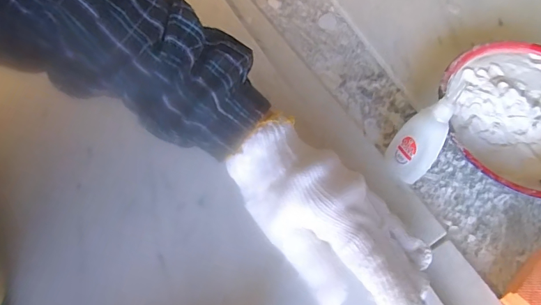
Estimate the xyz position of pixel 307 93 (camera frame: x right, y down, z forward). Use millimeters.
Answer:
(37, -60, 436)

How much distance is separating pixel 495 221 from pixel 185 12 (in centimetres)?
30.8

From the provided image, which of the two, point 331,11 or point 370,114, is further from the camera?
point 331,11

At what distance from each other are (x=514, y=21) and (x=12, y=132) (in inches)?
20.44

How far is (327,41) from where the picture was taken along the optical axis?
1.573 feet

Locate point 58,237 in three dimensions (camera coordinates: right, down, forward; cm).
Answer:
(-16.4, 6.6, 36.3)

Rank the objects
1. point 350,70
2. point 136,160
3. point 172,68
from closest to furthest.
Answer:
point 172,68 → point 136,160 → point 350,70

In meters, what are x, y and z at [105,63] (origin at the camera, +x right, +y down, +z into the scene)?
(-0.104, -0.057, 0.292)

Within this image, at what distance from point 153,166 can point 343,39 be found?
0.245 metres

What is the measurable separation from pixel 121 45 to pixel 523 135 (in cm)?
33.9

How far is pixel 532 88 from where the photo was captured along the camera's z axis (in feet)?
1.270

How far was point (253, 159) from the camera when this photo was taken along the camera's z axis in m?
0.316

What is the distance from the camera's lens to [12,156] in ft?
1.329

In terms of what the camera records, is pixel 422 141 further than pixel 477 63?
No

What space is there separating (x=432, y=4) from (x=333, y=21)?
116 mm

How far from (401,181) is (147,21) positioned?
24.3cm

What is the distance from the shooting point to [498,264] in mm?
354

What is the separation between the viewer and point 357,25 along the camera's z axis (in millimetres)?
485

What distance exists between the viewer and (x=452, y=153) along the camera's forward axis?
404mm

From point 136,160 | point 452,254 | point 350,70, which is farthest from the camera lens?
point 350,70

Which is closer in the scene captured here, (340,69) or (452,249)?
(452,249)

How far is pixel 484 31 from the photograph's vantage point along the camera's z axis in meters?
0.452

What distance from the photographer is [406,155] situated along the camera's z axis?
1.229 ft
